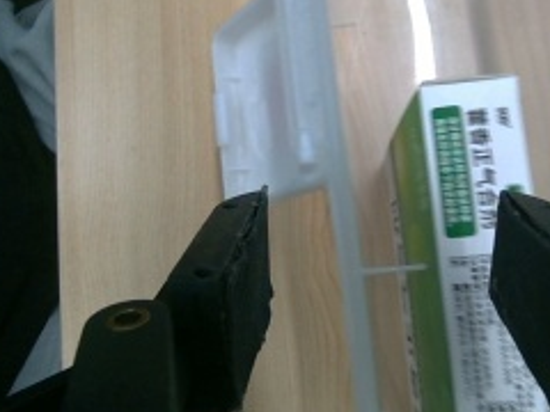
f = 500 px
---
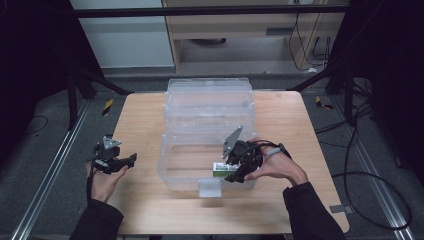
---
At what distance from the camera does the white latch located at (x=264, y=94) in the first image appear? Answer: About 6.8 inches.
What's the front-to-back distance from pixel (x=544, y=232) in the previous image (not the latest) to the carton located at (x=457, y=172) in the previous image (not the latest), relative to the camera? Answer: About 2.0 inches.
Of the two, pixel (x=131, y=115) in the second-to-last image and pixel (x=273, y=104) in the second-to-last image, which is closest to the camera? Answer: Pixel (x=273, y=104) in the second-to-last image.
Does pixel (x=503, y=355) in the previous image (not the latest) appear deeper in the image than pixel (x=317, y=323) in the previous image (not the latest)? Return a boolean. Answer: False
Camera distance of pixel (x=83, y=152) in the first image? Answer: About 9.6 inches.
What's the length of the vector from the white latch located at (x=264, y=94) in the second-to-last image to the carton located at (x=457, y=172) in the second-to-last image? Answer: About 2.9 inches.
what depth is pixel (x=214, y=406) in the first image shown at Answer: About 3.0 inches.
